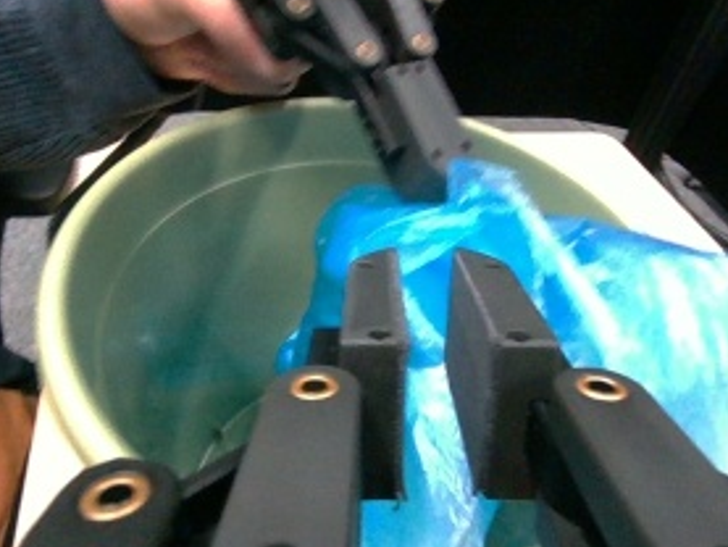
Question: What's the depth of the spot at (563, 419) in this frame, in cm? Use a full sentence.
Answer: Along the camera's viewing axis, the spot at (563, 419) is 6.5 cm out.

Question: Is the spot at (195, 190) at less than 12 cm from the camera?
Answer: no

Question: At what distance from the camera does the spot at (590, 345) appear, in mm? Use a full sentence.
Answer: Looking through the camera, the spot at (590, 345) is about 144 mm away.

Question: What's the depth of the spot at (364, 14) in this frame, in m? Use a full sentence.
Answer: From the lens, the spot at (364, 14) is about 0.185 m away.

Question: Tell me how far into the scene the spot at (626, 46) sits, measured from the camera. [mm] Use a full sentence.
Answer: The range from the camera to the spot at (626, 46) is 1418 mm.

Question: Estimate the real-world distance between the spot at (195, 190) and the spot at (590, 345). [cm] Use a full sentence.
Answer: The spot at (590, 345) lies at a distance from the spot at (195, 190) of about 17.3 cm.

